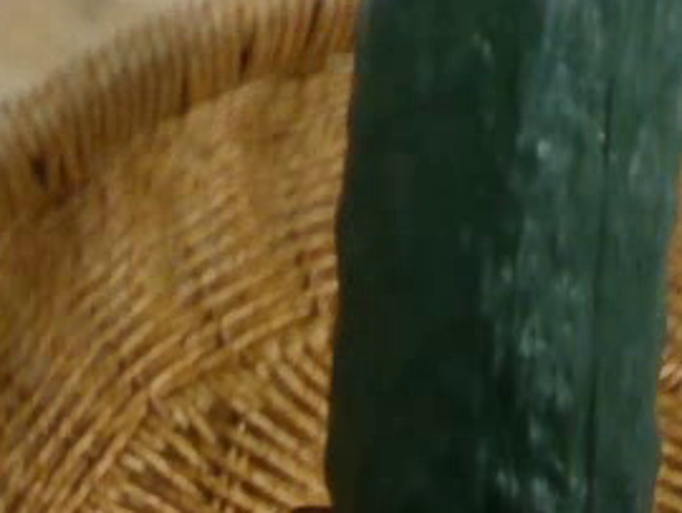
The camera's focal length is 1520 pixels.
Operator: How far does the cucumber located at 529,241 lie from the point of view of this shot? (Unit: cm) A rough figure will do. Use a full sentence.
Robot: The scene depth at the cucumber located at 529,241 is 13 cm.
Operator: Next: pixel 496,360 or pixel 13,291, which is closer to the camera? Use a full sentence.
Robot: Measured from the camera, the closer of pixel 496,360 and pixel 13,291 is pixel 496,360.
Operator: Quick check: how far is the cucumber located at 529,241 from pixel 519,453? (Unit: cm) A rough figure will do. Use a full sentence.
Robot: The distance from the cucumber located at 529,241 to pixel 519,453 is 2 cm.
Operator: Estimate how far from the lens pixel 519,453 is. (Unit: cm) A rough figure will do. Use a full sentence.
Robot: By my estimate, pixel 519,453 is 13 cm from the camera.
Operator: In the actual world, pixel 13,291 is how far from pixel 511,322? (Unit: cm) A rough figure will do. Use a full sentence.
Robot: Measured point to point, pixel 13,291 and pixel 511,322 are 16 cm apart.
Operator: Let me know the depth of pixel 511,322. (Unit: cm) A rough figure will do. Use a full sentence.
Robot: Seen from the camera, pixel 511,322 lies at a depth of 13 cm.
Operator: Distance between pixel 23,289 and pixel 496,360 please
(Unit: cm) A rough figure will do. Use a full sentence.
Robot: A string stretched from pixel 23,289 to pixel 496,360 would measure 16 cm.
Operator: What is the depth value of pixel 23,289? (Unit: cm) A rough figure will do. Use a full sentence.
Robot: By my estimate, pixel 23,289 is 27 cm from the camera.
